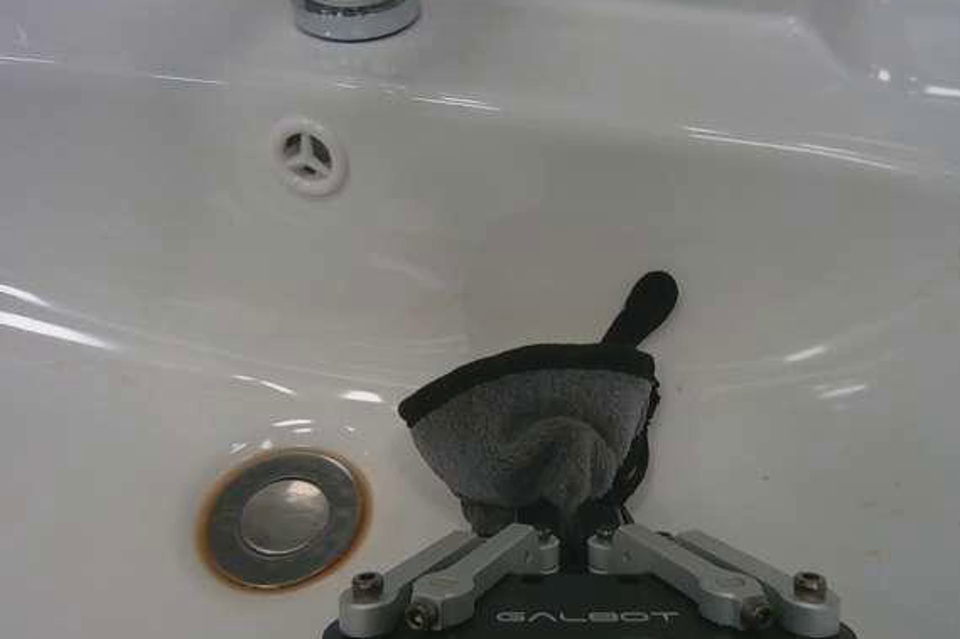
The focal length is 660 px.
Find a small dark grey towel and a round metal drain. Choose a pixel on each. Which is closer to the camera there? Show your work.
Small dark grey towel: at (533, 429), depth ≈ 20.3 cm
Round metal drain: at (287, 513), depth ≈ 25.9 cm
Depths: 20.3 < 25.9
Closer to the camera: small dark grey towel
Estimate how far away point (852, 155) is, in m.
0.211
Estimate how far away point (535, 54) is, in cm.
24.5
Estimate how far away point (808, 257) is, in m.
0.221
